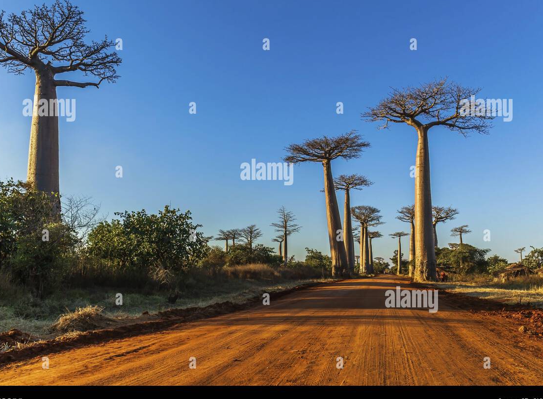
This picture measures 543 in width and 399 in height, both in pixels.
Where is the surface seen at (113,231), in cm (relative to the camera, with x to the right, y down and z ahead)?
(-639, 128, 1492)

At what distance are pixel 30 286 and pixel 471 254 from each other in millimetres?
50577

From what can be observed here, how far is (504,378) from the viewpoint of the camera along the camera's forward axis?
3425mm

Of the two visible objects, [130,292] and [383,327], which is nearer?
[383,327]

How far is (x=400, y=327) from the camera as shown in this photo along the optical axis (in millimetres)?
6363

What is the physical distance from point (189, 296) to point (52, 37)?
13763mm

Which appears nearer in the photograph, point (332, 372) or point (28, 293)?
point (332, 372)

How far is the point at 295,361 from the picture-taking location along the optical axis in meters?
4.08

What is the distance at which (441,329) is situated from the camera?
6195mm

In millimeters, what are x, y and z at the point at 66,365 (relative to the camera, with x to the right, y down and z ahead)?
(-2251, 1823, 4072)

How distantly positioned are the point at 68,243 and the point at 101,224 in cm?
404

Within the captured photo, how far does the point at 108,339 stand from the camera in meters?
5.86

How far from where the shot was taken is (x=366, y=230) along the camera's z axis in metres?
60.8

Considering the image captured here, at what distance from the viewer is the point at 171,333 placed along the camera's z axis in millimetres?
6319

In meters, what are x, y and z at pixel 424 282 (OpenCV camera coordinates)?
(9.18, 4.97, 22.54)

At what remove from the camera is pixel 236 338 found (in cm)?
554

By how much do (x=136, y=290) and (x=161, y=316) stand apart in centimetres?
534

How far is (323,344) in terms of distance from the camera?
16.4 ft

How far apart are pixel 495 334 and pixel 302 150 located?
101 feet
